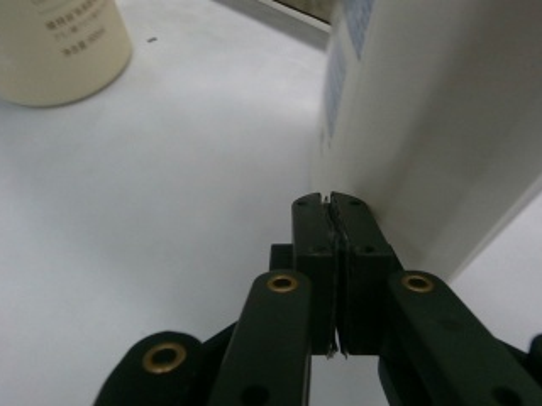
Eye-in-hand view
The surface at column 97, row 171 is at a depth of 17 cm.
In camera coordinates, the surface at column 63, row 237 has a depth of 16 cm.
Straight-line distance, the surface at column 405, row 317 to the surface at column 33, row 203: 16 cm.
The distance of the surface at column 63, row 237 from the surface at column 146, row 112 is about 7 cm.
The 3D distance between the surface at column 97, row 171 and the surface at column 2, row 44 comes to 6 cm.
